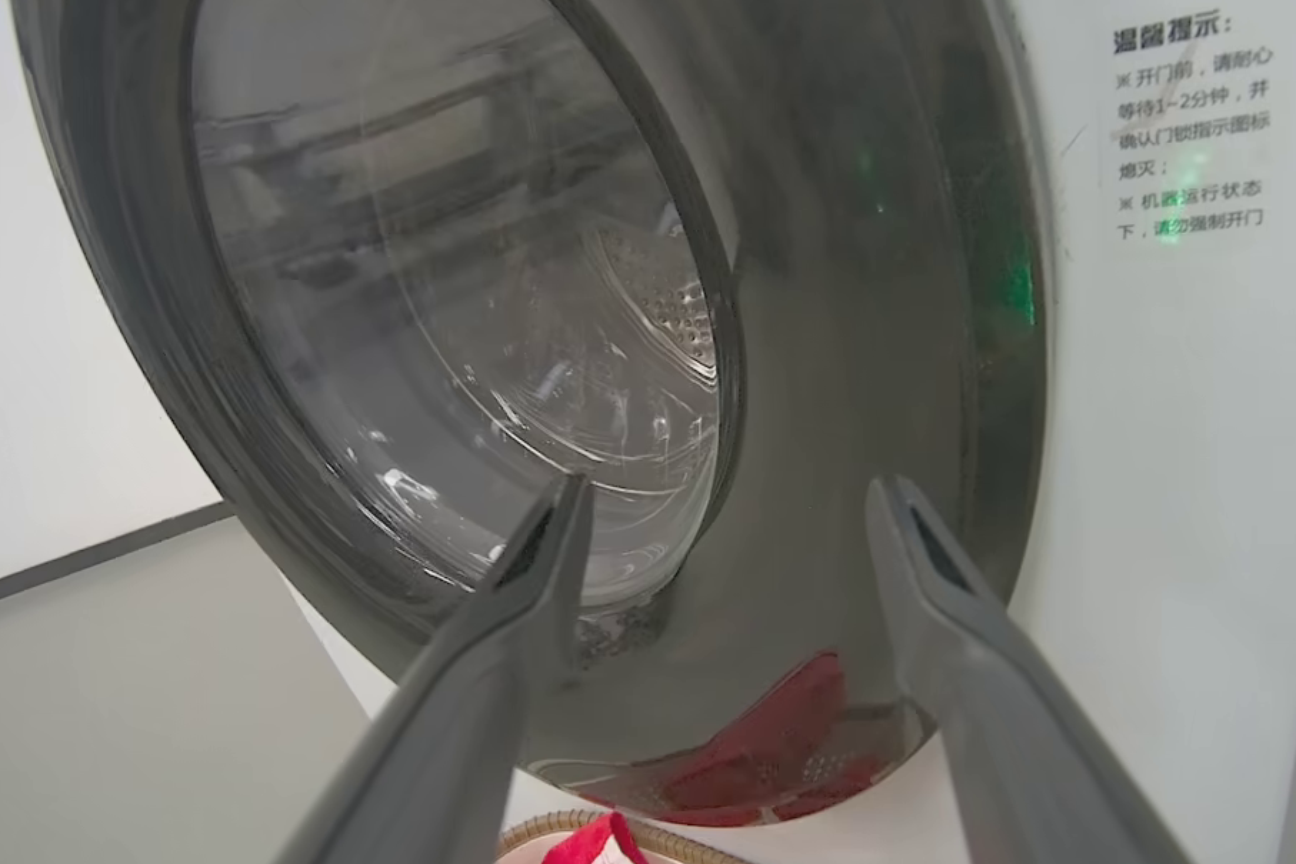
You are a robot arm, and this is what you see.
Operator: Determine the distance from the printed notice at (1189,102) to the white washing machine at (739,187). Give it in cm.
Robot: It's about 10.2 centimetres.
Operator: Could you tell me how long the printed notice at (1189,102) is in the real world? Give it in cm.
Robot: About 5.0 centimetres.
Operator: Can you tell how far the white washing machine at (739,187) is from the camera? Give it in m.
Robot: It's 0.173 metres away.
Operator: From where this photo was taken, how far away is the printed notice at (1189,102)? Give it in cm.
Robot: Depth: 15.1 centimetres.
